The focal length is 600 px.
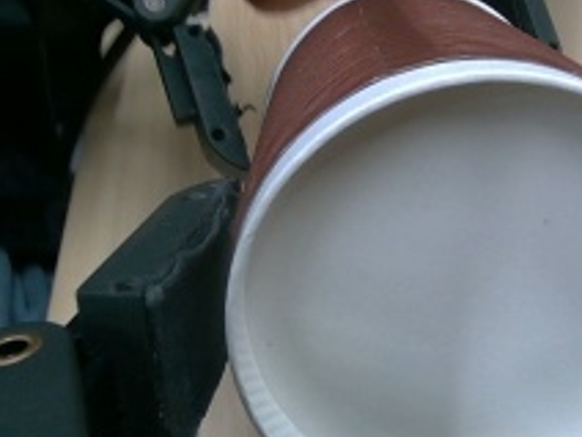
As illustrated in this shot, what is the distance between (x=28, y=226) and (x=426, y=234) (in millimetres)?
351

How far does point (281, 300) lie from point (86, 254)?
269mm

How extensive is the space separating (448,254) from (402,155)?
1.4 cm

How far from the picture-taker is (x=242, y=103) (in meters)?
0.381

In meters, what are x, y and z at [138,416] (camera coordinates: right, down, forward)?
(-0.017, 0.023, 0.075)

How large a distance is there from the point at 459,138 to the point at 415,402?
0.116ft

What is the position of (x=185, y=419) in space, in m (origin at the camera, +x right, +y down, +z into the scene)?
(-0.013, 0.025, 0.079)

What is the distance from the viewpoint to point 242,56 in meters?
0.418

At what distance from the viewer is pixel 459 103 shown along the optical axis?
63 mm

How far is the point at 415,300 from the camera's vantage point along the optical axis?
7.3 cm

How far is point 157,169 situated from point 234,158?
0.214 m

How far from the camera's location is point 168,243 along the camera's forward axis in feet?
0.264

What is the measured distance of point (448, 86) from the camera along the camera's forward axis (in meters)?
0.061

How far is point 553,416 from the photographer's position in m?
0.076

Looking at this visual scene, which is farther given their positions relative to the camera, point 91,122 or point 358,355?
point 91,122

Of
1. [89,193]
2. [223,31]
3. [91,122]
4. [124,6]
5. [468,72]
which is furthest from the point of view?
[223,31]

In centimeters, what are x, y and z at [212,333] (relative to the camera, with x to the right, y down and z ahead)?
(-1.0, 1.5, 8.5)

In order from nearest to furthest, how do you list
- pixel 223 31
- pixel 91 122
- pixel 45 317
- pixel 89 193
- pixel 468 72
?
pixel 468 72 < pixel 45 317 < pixel 89 193 < pixel 91 122 < pixel 223 31

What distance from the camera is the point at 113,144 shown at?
38.5 centimetres

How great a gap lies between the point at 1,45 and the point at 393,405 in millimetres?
377

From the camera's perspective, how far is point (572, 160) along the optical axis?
6.4 cm

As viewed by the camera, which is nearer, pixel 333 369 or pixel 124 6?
pixel 333 369

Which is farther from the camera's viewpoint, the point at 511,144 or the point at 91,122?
the point at 91,122
